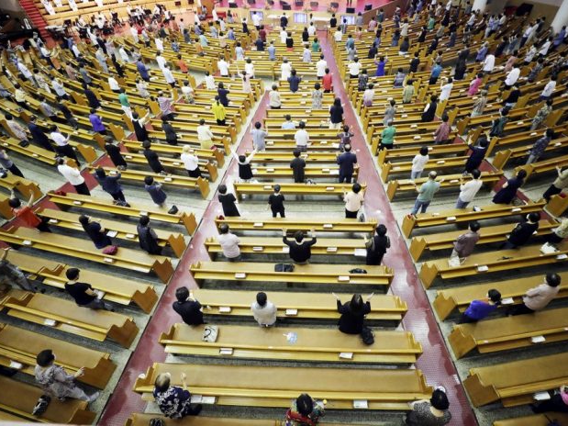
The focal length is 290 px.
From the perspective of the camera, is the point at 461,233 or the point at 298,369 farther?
the point at 461,233

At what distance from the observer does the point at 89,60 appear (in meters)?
15.9

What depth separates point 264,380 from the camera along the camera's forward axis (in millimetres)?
4415

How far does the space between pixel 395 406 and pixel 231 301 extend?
10.3 ft

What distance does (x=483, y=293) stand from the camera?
5.19 metres

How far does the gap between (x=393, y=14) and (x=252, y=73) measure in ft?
56.0

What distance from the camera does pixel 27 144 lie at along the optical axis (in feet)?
31.7

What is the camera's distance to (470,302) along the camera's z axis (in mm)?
5010

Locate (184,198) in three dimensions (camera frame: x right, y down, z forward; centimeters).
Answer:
(-288, -41, 844)

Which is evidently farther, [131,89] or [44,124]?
[131,89]

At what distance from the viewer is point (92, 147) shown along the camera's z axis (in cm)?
990

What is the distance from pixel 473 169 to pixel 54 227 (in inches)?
451

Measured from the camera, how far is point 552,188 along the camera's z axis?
279 inches

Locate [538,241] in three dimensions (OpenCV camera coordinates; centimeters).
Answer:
(585, 67, 635)

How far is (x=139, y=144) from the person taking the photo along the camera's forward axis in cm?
976

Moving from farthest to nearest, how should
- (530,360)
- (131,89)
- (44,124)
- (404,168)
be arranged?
(131,89) → (44,124) → (404,168) → (530,360)

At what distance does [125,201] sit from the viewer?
7795mm

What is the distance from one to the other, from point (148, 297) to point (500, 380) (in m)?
6.16

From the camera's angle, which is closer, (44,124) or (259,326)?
(259,326)

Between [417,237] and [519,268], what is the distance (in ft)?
6.66

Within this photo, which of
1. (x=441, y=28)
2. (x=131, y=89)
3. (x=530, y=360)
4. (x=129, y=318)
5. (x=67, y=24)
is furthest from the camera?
(x=67, y=24)

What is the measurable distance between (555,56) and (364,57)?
8.71m

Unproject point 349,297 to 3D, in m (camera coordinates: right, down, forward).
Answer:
(1.26, 1.63, 5.44)
